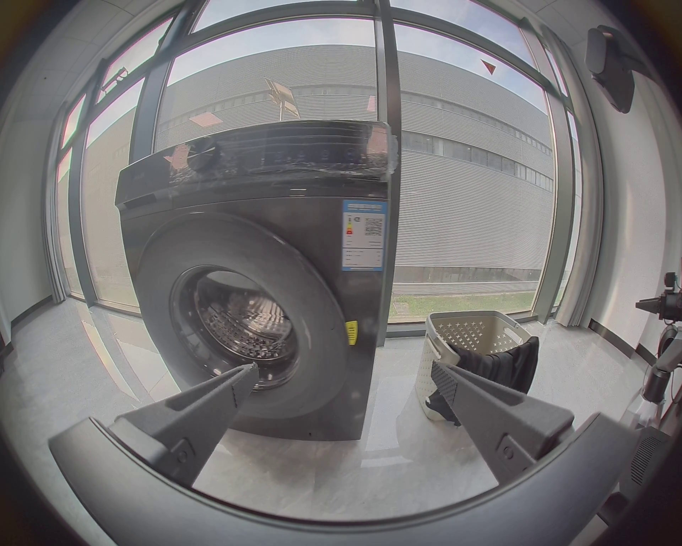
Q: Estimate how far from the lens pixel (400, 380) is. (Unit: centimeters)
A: Looks like 73.7 cm.
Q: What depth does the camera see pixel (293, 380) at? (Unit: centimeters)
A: Its depth is about 36.5 cm.
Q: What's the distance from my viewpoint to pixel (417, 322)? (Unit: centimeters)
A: It's roughly 110.4 cm from the lens.
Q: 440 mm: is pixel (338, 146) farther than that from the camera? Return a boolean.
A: False
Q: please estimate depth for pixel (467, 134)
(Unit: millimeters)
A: It's about 750 mm away.
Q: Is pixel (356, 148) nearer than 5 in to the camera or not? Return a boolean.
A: False
